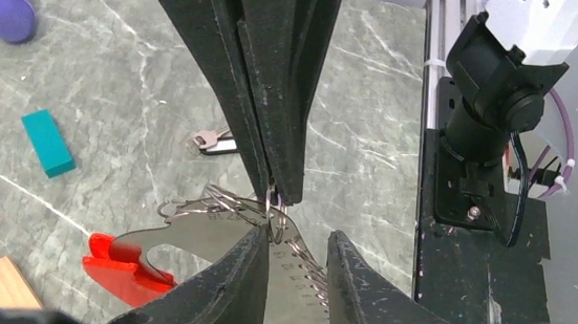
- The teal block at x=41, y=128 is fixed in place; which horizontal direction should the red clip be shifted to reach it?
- Left
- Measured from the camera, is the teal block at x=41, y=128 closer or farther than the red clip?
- Farther
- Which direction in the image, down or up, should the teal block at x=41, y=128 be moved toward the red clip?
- Down
